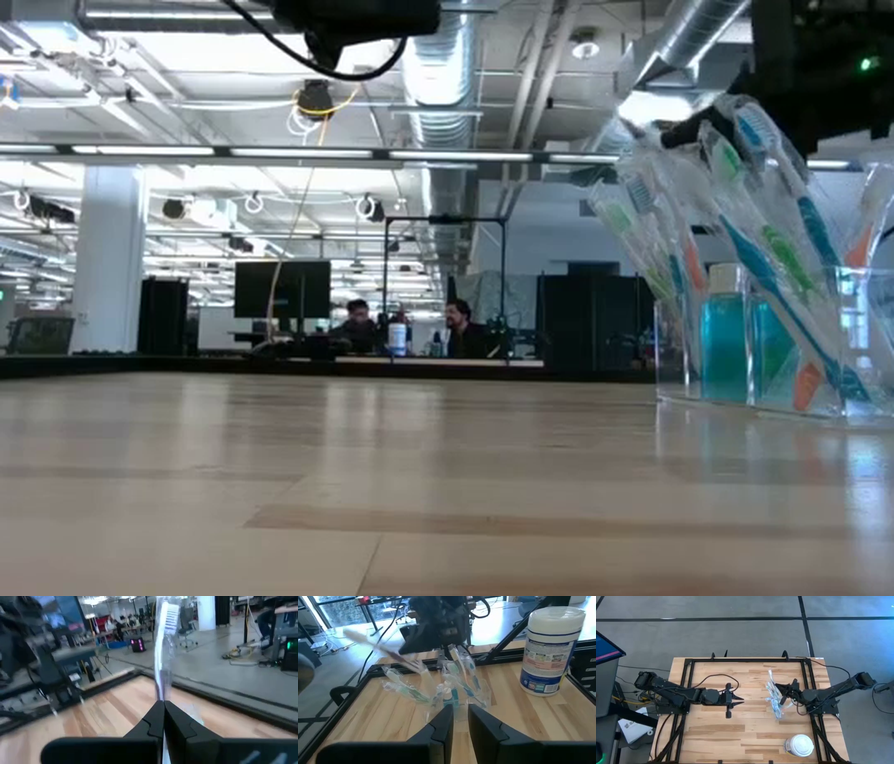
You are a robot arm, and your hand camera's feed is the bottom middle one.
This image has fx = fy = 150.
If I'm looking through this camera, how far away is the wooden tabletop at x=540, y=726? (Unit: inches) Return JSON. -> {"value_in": 13.8}
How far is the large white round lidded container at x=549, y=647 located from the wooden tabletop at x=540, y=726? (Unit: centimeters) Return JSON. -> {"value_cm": 18.3}
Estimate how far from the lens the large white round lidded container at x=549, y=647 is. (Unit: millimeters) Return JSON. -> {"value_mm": 334}
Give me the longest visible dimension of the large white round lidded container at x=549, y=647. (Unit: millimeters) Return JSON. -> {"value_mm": 225}
